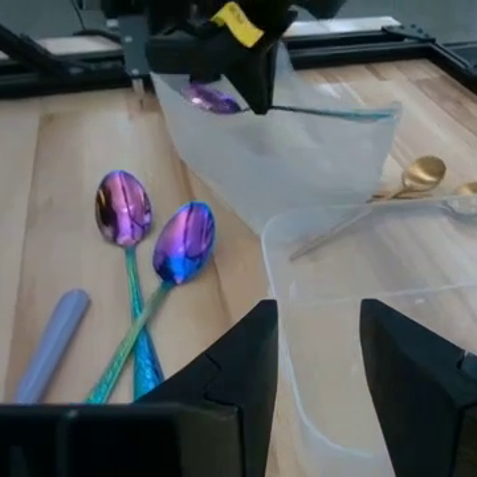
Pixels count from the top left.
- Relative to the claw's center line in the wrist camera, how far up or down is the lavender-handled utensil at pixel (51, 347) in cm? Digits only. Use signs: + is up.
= -9.7
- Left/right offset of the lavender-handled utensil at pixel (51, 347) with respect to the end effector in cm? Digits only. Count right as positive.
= -15.3
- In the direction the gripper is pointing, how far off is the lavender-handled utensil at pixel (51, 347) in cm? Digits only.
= 12.5
